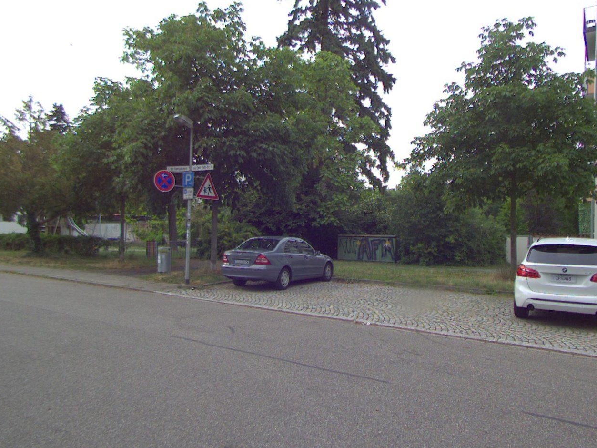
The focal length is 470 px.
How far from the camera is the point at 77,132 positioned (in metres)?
16.9

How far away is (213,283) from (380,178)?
30.2m

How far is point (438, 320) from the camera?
8690 millimetres

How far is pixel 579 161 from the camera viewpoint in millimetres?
13087

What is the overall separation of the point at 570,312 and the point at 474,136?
665 cm

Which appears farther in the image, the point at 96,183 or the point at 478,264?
the point at 478,264

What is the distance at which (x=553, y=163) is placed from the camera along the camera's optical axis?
12.3 metres

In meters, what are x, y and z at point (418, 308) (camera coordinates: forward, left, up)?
(9.89, -2.53, -1.72)

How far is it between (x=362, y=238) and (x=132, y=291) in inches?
619

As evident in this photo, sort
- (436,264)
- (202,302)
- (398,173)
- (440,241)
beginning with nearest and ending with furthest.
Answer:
1. (202,302)
2. (436,264)
3. (440,241)
4. (398,173)

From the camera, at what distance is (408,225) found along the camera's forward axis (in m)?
24.2

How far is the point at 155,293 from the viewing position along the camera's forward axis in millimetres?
11045

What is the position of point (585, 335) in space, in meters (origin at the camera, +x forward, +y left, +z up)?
(7.77, -4.71, -1.77)

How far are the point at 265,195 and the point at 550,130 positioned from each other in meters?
9.90

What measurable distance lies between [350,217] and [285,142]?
535 inches

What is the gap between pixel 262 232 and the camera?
94.6ft

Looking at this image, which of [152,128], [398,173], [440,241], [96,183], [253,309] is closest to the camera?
[253,309]

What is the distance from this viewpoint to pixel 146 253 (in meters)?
22.6

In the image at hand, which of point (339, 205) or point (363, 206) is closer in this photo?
point (339, 205)

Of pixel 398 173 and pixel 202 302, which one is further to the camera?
pixel 398 173

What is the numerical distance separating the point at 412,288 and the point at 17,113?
18.7 metres

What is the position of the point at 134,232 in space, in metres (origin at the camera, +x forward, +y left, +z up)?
(41.73, 14.74, -0.73)

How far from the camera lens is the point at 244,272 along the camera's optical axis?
12.4 meters
